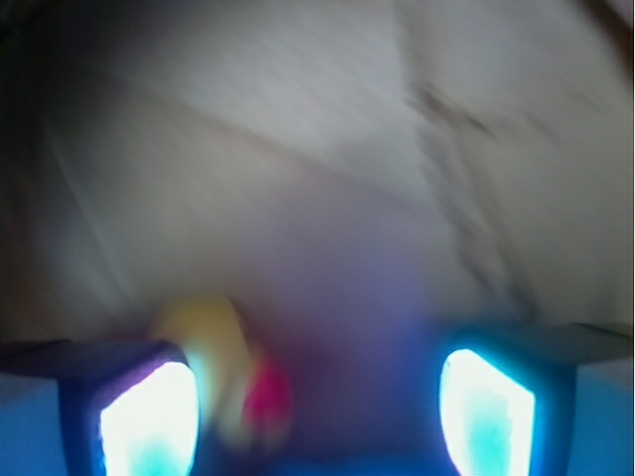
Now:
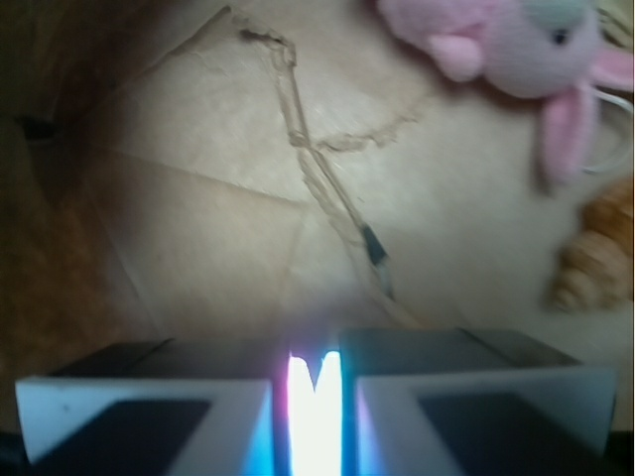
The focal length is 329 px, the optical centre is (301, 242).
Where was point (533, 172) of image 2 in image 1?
out of view
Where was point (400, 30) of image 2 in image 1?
out of view
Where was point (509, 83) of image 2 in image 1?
out of view
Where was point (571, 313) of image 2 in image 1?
out of view
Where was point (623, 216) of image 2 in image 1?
out of view
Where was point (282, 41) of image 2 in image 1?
out of view
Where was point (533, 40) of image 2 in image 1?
out of view
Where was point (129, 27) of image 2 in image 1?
out of view
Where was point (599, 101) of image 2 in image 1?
out of view
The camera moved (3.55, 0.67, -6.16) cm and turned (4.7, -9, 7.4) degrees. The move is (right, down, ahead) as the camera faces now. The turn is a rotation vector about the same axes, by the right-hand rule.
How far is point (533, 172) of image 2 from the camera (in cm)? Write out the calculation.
In image 1: out of view, so can't triangulate
Depth ≈ 10.4 cm
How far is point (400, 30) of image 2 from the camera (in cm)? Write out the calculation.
In image 1: out of view, so can't triangulate
Depth ≈ 9.4 cm
